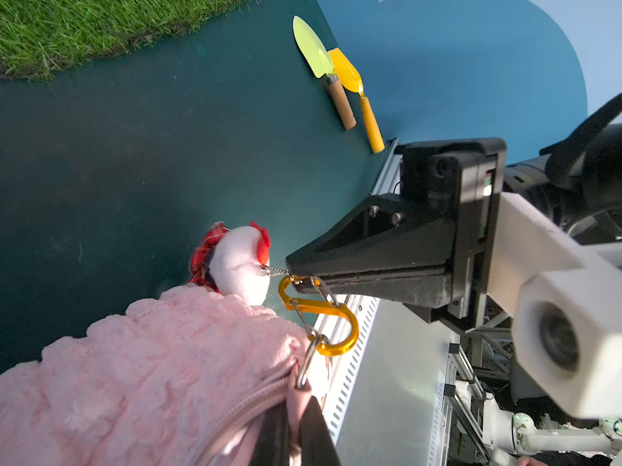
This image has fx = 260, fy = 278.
The z-distance from the camera to pixel (258, 240) is 19.7 centimetres.
In camera coordinates, pixel (533, 49) has a depth of 48.8 centimetres.
Of pixel (322, 169) and pixel (484, 41), the one nearer the lens is pixel (322, 169).
The depth at pixel (331, 127) is 46.1 centimetres.
The estimated depth of pixel (196, 200) from the camera is 26.6 centimetres.
Pixel (446, 66) lies at roughly 54.0 centimetres from the camera.
The segment joining pixel (446, 66) and pixel (322, 169) has a length of 34.2 centimetres.
